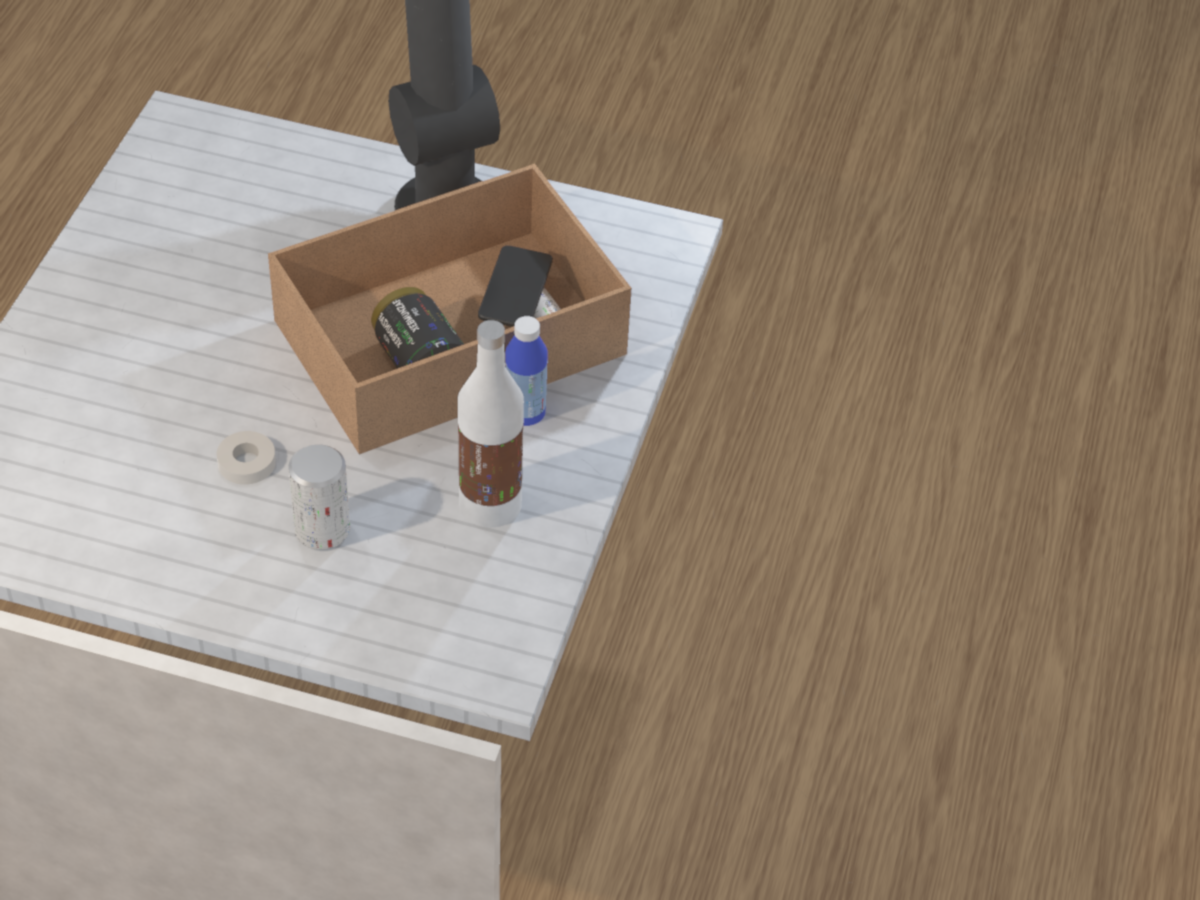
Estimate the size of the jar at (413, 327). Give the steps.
Real span: about 8.5 cm
Opposite edges: (383, 347), (439, 310)
Span in pixels = sqrt((439 - 383)^2 + (347 - 310)^2) = 67 px
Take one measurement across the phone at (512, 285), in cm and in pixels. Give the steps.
Real span: about 6.9 cm
Opposite edges: (490, 278), (540, 295)
Span in pixels = sqrt((540 - 490)^2 + (295 - 278)^2) = 53 px
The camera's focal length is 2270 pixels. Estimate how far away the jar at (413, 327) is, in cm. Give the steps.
Distance = focal length * real span / span in pixels = 2270 * 8.5 / 67 = 288.0 cm
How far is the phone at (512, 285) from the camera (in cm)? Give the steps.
Distance = focal length * real span / span in pixels = 2270 * 6.9 / 53 = 295.5 cm
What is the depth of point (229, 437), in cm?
278.1
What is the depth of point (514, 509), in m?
2.72
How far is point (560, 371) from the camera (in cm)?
288.2
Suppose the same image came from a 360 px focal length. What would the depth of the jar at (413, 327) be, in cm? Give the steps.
Distance = focal length * real span / span in pixels = 360 * 8.5 / 67 = 45.7 cm
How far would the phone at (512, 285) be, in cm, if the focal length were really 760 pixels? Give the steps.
Distance = focal length * real span / span in pixels = 760 * 6.9 / 53 = 98.9 cm
